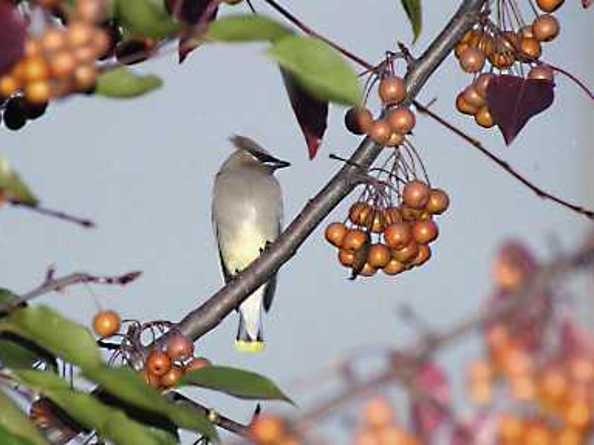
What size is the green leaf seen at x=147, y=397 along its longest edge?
0.1 meters

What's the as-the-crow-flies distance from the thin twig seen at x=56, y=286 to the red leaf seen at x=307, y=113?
0.3 meters

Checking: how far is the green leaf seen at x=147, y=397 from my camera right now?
1.2 meters

